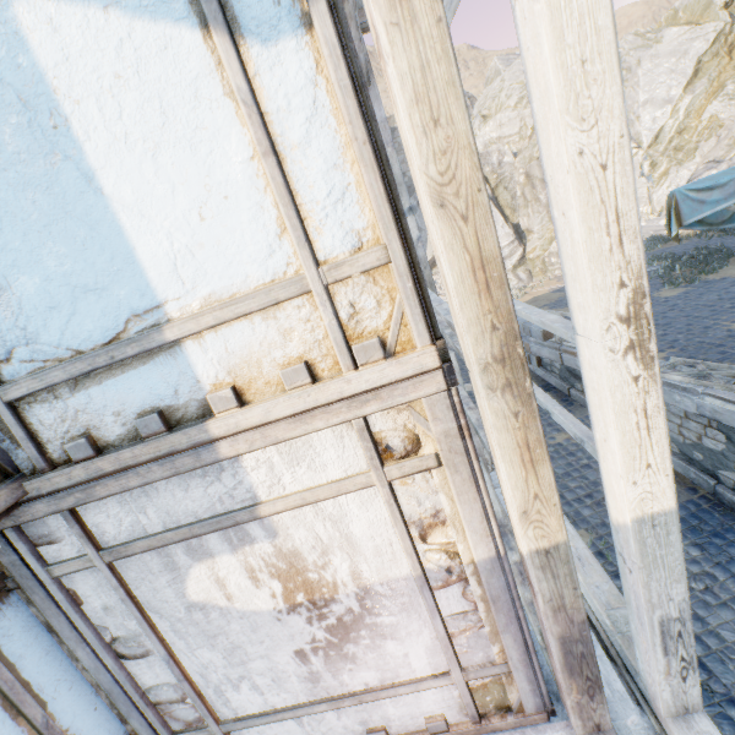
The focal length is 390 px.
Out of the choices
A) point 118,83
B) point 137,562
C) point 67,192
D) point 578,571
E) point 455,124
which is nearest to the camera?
point 455,124

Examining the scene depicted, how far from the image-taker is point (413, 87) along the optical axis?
5.29 feet

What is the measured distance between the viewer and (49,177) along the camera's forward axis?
74.6 inches

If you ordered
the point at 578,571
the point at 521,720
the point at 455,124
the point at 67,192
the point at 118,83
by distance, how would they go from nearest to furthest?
1. the point at 455,124
2. the point at 118,83
3. the point at 67,192
4. the point at 521,720
5. the point at 578,571

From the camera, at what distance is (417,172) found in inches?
68.8

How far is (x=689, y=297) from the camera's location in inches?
476

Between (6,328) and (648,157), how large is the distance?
34.0 m

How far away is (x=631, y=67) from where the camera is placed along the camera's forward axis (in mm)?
27454

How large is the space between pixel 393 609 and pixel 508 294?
224cm

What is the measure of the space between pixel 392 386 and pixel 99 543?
2234 millimetres

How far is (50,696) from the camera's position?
106 inches

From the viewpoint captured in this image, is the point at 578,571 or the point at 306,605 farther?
the point at 578,571

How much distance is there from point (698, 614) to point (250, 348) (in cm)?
839

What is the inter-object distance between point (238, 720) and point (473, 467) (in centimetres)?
284

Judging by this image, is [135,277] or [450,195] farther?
[135,277]

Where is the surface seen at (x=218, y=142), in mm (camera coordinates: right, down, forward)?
(-701, -1054, 1849)

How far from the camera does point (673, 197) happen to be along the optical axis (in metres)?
11.8

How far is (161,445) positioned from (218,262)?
3.68 ft

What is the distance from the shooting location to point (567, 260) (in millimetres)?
1976

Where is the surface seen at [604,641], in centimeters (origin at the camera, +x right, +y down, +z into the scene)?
(218, 253, 361)

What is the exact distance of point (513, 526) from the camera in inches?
95.4

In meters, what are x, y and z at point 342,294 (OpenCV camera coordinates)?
(-0.13, -0.38, 2.05)

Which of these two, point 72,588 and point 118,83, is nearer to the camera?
point 118,83
